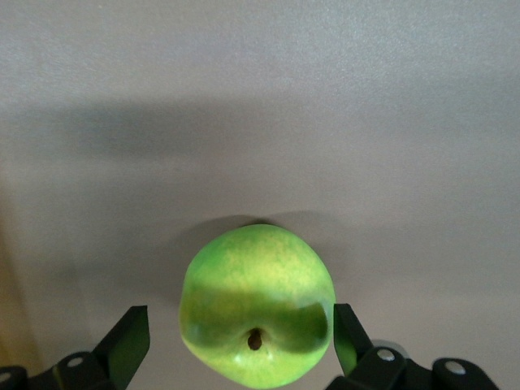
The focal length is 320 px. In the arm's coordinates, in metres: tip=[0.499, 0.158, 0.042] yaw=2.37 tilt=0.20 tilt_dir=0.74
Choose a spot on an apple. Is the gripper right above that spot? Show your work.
Apple: at (256, 305)
Spot straight below the gripper: (241, 310)
Error right in the picture ≈ 0.009 m
Error up in the picture ≈ 0.023 m
Picture right, in the arm's axes = (cos(yaw), sin(yaw)) = (cos(2.37), sin(2.37)) = (-0.717, 0.697)
Picture up, in the arm's axes = (-sin(yaw), cos(yaw)) = (-0.697, -0.717)
Move = error right · picture right + error up · picture up = 0.009 · (-0.717, 0.697) + 0.023 · (-0.697, -0.717) = (-0.022, -0.010) m
Goal = tip + move = (0.499, 0.158) + (-0.022, -0.010) = (0.477, 0.148) m
Distance to move = √((-0.022)² + (-0.010)²) = 0.024 m
Lined up (within 0.02 m)? 0.024 ≥ 0.02, so no
